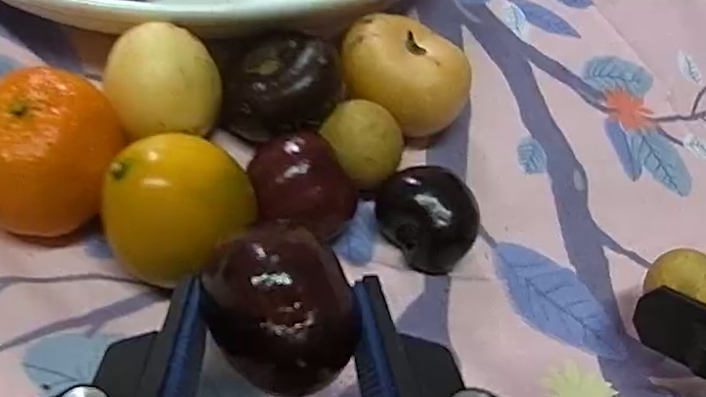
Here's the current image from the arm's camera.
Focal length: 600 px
[request] Trimming a strip off just one side edge, which side, right or left, would you crop to cut out the dark purple fruit at pixel column 278, row 295 but keep the orange at pixel column 39, row 146?
[reply] Right
[request] To place a cup beside the orange at pixel column 39, row 146 on the side away from the dark purple fruit at pixel column 278, row 295, should it go left or right of the orange at pixel column 39, row 146 in the image?
[reply] Left
